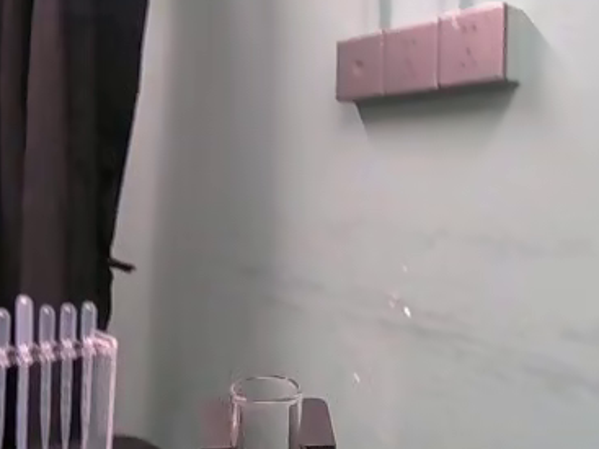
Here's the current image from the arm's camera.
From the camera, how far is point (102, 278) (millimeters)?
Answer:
1241 millimeters.
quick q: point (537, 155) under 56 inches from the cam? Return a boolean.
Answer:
True
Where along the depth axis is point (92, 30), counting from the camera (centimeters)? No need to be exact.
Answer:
101 centimeters.
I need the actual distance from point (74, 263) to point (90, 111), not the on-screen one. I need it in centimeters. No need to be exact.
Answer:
25 centimeters.
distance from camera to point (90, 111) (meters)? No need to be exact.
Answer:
1.01 meters.
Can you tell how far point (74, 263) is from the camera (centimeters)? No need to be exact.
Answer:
99 centimeters.
